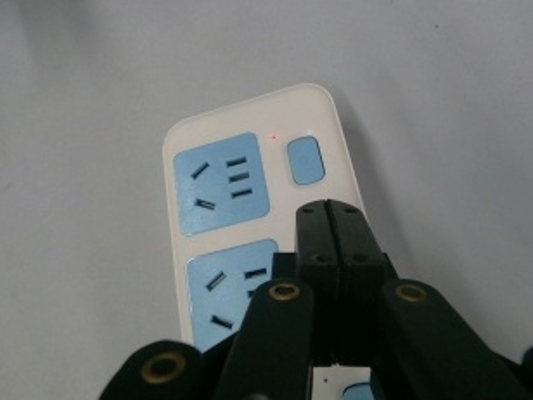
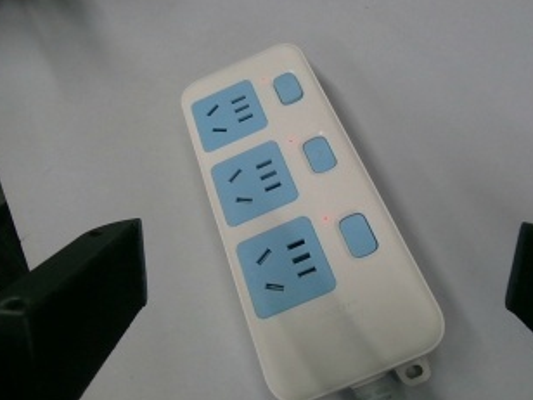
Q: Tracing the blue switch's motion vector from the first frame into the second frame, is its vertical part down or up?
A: Down
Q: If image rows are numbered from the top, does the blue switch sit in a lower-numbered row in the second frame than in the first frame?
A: No
